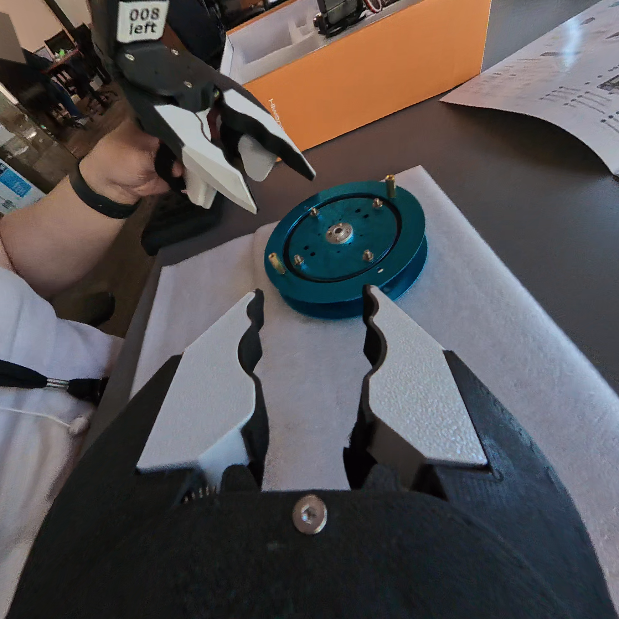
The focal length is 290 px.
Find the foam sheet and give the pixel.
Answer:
(491, 342)

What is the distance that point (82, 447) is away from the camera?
0.736 feet

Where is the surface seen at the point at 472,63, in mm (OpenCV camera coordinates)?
(177, -267, 312)

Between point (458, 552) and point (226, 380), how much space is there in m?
0.06

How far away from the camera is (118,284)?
1.75 meters

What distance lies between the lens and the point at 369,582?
1.64 inches

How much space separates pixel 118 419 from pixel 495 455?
0.09 m

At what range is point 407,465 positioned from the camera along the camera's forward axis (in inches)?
2.53

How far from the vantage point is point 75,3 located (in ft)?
16.07

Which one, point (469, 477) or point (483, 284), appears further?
point (483, 284)

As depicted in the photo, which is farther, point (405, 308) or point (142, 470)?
point (405, 308)

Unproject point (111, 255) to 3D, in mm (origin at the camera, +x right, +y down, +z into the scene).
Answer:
(-1368, -372, 2017)

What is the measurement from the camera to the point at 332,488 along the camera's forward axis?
5.64 inches

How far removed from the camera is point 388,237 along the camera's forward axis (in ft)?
0.64

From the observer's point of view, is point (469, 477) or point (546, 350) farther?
point (546, 350)

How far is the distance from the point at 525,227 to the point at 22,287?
16.74 inches

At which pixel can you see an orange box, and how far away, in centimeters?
(361, 68), 30.2 centimeters

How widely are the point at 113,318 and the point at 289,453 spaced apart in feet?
5.55

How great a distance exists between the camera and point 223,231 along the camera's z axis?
0.32m
